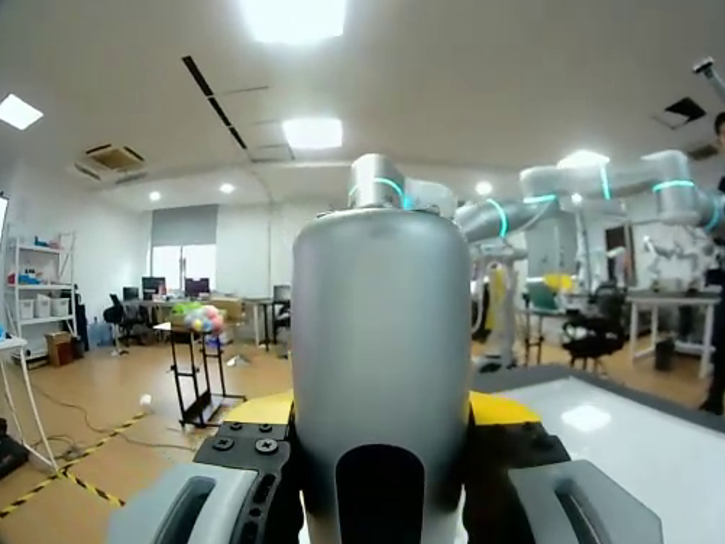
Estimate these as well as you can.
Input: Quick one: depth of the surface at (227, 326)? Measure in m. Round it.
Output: Approx. 2.05 meters
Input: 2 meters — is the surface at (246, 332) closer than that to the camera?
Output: No
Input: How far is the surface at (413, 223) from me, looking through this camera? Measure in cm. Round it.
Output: Approx. 8 centimeters
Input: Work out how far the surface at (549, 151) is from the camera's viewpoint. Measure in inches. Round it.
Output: Approx. 127 inches
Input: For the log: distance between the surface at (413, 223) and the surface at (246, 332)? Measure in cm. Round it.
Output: Approx. 530 centimeters
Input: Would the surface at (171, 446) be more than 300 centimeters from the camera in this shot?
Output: No
